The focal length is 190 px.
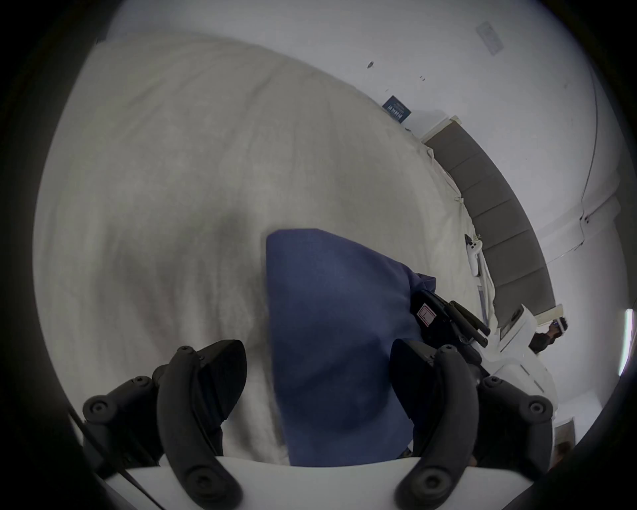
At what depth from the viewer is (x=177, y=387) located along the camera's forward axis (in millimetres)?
40

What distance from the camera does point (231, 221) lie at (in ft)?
0.422

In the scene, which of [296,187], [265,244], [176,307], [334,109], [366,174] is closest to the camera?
[176,307]

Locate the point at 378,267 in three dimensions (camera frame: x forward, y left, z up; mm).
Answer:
(182, -60, -11)

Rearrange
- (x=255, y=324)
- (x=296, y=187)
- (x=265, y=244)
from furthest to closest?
(x=296, y=187)
(x=265, y=244)
(x=255, y=324)

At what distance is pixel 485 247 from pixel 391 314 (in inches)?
29.95

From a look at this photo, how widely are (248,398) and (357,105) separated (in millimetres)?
701

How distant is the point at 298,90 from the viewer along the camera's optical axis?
0.285 m

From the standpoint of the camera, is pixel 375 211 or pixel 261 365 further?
pixel 375 211

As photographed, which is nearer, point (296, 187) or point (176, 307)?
point (176, 307)

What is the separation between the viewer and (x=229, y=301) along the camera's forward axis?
0.110m

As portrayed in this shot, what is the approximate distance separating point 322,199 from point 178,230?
0.461 feet

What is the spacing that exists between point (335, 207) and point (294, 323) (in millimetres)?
132

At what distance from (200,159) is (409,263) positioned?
28.5cm

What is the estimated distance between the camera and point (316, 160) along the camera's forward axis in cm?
21.4

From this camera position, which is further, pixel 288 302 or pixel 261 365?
pixel 288 302

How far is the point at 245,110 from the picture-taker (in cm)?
17.8

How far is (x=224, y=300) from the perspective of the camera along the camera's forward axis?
10.8cm

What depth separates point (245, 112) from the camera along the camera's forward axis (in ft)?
0.580

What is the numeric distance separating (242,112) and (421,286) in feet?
1.002

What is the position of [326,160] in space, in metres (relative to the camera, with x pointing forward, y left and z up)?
(0.228, -0.010, 0.126)

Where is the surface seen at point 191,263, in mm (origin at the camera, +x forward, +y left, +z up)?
(103, 82, -5)

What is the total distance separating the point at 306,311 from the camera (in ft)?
0.438
